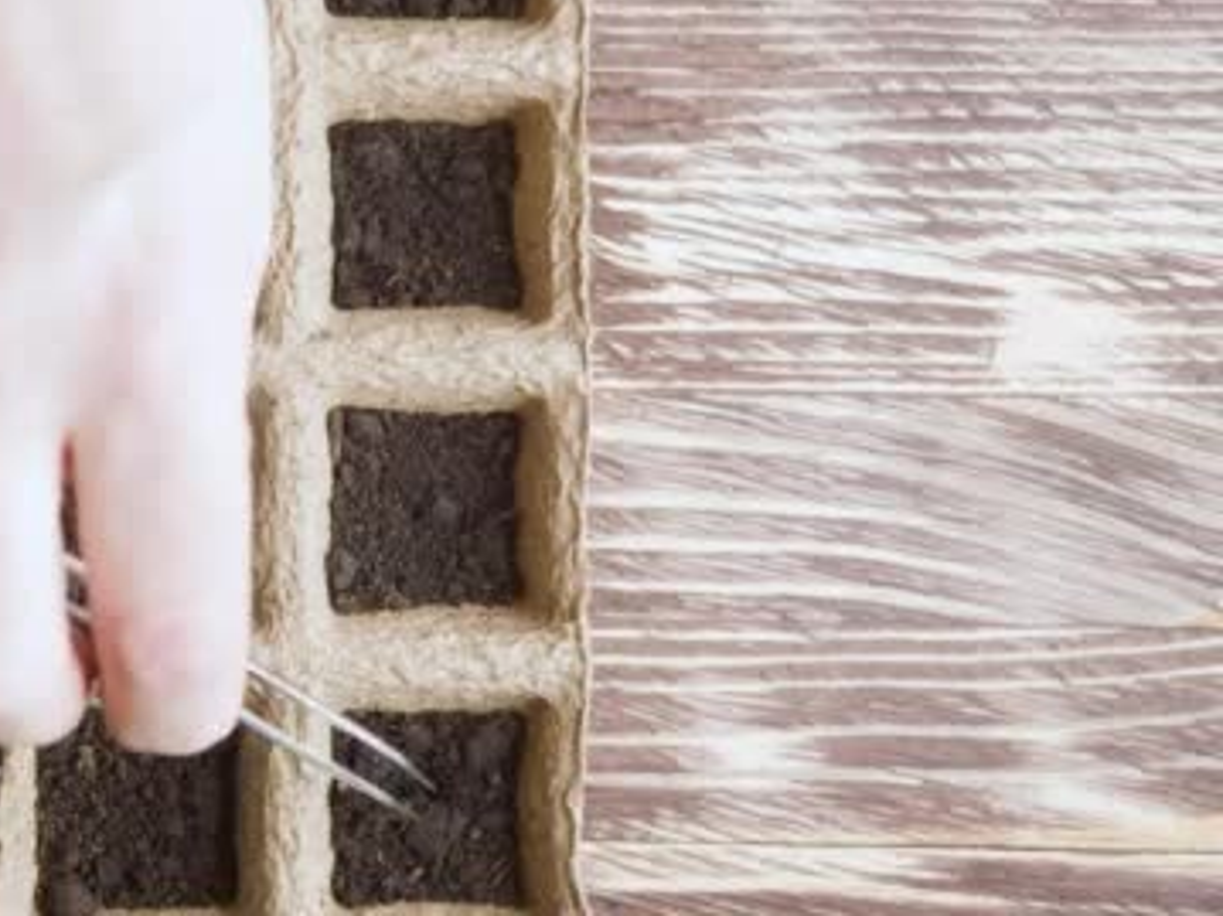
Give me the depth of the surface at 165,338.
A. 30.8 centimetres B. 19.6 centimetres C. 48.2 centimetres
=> C
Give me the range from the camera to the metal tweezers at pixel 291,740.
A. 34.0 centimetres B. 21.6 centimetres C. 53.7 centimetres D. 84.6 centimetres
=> C
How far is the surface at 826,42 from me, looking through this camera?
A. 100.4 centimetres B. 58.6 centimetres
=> B
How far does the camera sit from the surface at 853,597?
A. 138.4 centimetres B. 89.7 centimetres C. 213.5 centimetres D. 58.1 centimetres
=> D
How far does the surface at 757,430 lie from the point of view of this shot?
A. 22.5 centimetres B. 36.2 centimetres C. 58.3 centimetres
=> C
